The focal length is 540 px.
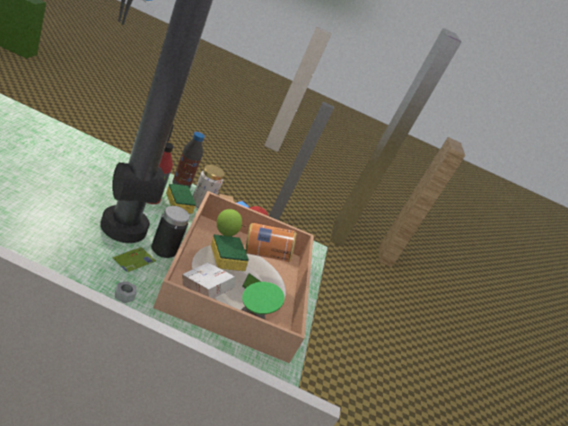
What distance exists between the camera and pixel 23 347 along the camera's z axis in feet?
2.681

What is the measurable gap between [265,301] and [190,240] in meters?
0.290

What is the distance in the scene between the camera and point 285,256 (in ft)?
4.064

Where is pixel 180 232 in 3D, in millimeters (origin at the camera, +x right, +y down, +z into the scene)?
(-228, 44, 1176)

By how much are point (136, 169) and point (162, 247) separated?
0.189 metres

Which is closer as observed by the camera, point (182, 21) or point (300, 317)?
point (182, 21)

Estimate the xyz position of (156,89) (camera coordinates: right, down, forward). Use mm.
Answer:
(-249, -242, 1037)

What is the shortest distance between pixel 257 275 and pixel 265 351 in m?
0.238

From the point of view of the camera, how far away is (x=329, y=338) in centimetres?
244.1

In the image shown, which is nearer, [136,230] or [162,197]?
[136,230]

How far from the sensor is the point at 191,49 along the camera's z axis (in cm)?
100.6

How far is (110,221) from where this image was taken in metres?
1.179

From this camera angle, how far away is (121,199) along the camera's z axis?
1.140 meters

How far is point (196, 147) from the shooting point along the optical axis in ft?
4.696

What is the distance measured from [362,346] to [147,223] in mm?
1548

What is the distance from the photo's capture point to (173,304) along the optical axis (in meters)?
1.057

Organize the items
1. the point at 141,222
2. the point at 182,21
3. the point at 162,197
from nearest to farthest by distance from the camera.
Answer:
the point at 182,21
the point at 141,222
the point at 162,197

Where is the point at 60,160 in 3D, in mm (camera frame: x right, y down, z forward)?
(-579, -138, 1360)

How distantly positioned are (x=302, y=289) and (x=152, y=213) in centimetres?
42.2

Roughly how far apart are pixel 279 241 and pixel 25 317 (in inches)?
23.26

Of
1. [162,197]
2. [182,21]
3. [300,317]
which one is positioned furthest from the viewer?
[162,197]

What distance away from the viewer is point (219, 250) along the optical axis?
3.970 feet
